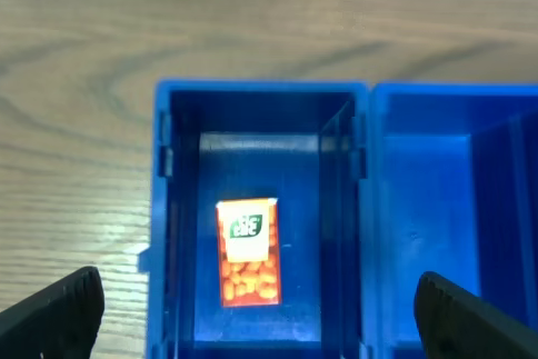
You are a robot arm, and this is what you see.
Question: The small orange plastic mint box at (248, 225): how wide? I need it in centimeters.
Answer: Approx. 3.5 cm

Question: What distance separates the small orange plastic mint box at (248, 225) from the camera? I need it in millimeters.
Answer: Approx. 215 mm

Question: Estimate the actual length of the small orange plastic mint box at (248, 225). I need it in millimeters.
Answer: Approx. 62 mm

